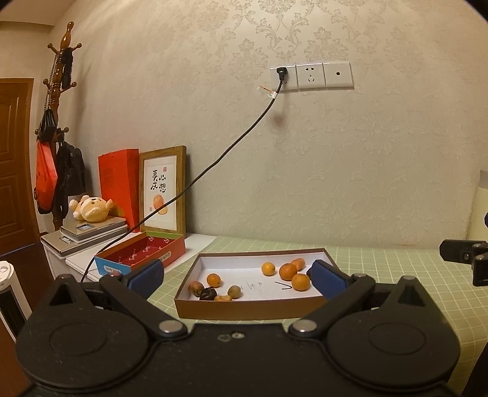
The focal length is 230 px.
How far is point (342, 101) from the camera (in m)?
0.580
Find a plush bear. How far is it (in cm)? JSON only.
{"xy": [90, 208], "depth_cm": 83.4}
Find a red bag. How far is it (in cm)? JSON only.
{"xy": [46, 175], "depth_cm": 83.6}
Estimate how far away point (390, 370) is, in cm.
3.5
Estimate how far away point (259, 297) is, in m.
0.449
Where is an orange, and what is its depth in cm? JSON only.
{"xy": [287, 270], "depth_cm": 49.6}
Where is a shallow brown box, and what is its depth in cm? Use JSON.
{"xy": [263, 301], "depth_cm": 36.6}
